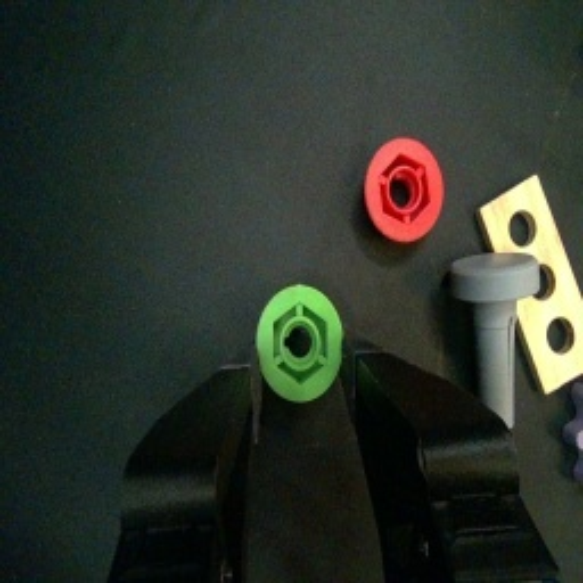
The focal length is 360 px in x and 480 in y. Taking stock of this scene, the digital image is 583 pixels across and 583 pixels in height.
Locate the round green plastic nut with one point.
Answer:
(297, 340)

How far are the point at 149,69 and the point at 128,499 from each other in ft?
0.550

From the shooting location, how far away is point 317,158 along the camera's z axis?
180mm

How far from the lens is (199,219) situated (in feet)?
0.589

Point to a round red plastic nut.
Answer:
(404,187)

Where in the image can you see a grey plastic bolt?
[495, 319]

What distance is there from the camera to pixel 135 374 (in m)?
0.177

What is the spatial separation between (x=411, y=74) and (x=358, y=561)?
0.591 ft

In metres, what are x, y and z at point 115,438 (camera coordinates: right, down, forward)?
(-0.089, 0.054, 0.177)

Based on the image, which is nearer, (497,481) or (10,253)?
(497,481)

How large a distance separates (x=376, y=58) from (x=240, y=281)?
0.361ft

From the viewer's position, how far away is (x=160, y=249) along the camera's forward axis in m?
0.179

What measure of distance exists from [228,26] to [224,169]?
0.056 meters

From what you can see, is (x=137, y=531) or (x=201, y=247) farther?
(x=201, y=247)

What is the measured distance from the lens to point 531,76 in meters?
0.180

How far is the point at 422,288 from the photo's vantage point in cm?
17.6

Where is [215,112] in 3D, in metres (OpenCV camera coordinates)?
(-0.039, -0.069, 0.181)

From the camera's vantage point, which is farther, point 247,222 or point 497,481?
point 247,222

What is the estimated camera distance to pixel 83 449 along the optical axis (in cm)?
17.7

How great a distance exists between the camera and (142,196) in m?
0.180
